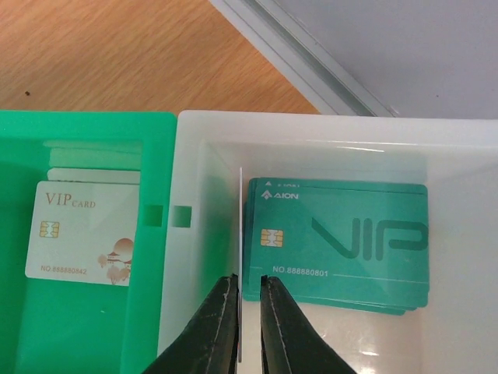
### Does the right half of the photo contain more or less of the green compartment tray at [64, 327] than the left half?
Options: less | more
less

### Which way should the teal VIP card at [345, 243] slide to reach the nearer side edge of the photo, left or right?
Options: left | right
right

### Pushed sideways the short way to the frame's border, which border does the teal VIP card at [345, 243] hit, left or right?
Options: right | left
right

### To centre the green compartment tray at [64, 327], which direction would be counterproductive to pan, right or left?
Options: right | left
right

